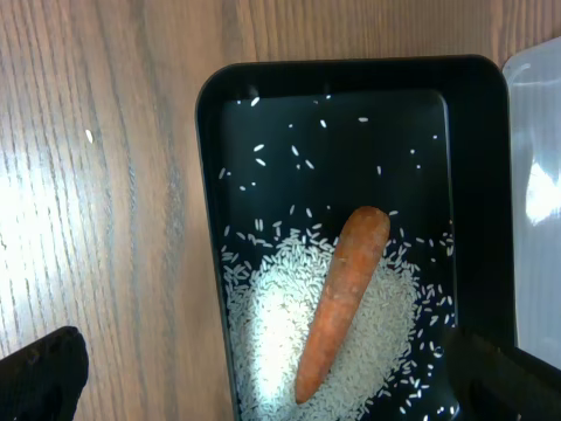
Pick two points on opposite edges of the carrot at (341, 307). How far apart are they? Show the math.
Physical size ≈ 2.1 cm
Opposite edges: (321, 300), (355, 312)
Size in the image = √((355 − 321)² + (312 − 300)²) = 36 px
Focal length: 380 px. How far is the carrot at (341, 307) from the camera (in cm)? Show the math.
Distance = focal length × physical size / size in the image = 380 × 2.1 / 36 = 22.2 cm
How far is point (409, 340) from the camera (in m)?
0.269
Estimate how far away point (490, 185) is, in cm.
24.1
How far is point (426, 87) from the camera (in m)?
0.250
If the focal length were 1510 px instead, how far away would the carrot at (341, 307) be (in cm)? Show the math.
Distance = focal length × physical size / size in the image = 1510 × 2.1 / 36 = 88.1 cm
